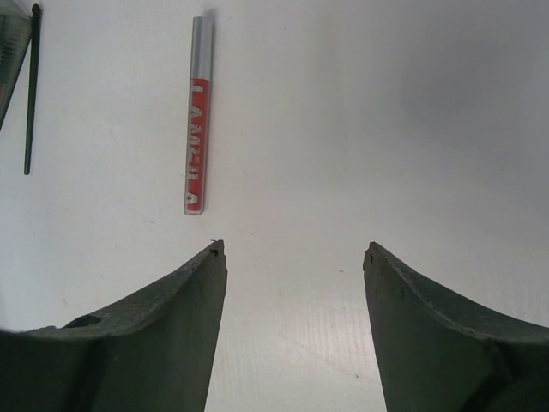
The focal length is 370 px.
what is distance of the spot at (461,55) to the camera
Roughly 17.4 centimetres
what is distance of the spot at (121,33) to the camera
Roughly 30.4 centimetres
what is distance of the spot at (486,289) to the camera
Roughly 17.7 centimetres
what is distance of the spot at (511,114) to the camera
Roughly 16.5 centimetres
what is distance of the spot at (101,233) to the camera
Roughly 34.2 centimetres
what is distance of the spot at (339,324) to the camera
Roughly 22.3 centimetres
